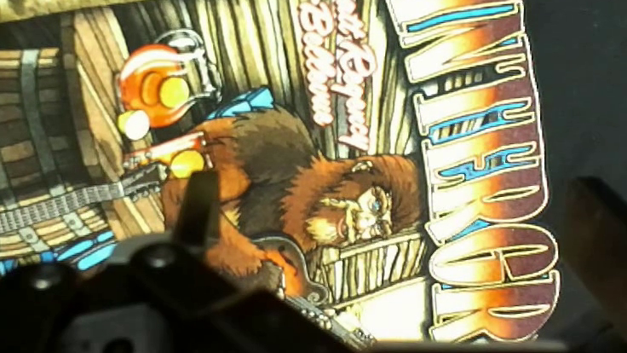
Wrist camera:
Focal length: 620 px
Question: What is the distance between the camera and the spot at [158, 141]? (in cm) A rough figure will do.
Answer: around 22 centimeters

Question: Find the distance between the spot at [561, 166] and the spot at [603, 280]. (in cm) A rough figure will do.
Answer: around 13 centimeters

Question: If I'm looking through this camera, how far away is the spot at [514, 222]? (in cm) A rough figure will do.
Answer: around 27 centimeters

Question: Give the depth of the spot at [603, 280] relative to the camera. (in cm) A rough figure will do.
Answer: around 15 centimeters

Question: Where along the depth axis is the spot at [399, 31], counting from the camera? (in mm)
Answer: around 224 millimeters

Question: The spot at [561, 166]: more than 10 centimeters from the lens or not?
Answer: yes

